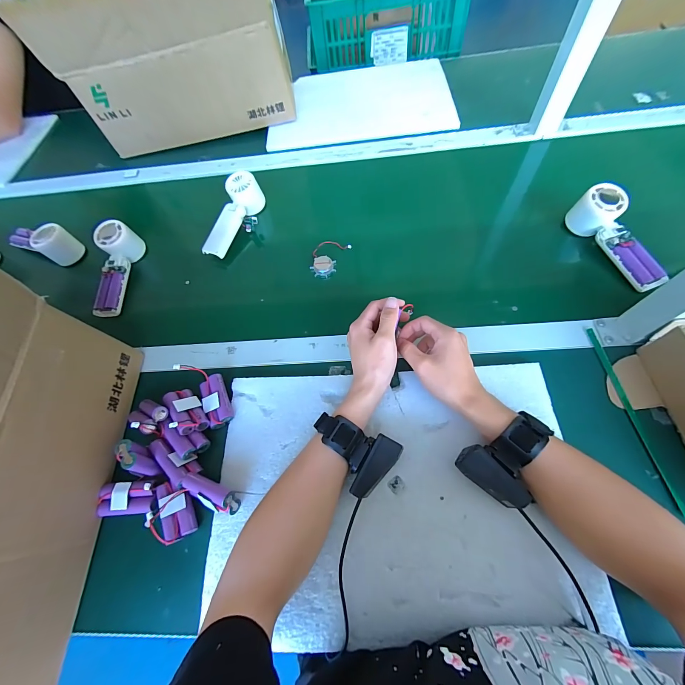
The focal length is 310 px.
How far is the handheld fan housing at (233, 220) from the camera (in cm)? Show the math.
Opposite edges: (252, 173), (221, 259)
True span ≈ 16.6 cm
Apparent span = sqrt((252 - 221)^2 + (259 - 173)^2) = 91 px
Distance from the camera = focal length * true span / apparent span = 310 * 16.6 / 91 = 56.5 cm
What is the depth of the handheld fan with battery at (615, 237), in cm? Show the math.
Opposite edges: (579, 199), (668, 279)
True span ≈ 17.7 cm
Apparent span = sqrt((668 - 579)^2 + (279 - 199)^2) = 120 px
Distance from the camera = focal length * true span / apparent span = 310 * 17.7 / 120 = 45.7 cm
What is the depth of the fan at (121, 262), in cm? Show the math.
Opposite edges: (116, 219), (116, 317)
True span ≈ 17.0 cm
Apparent span = 317 - 219 = 98 px
Distance from the camera = focal length * true span / apparent span = 310 * 17.0 / 98 = 53.8 cm
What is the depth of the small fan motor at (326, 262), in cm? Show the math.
Opposite edges: (337, 242), (314, 276)
True span ≈ 6.9 cm
Apparent span = sqrt((337 - 314)^2 + (276 - 242)^2) = 41 px
Distance from the camera = focal length * true span / apparent span = 310 * 6.9 / 41 = 52.2 cm
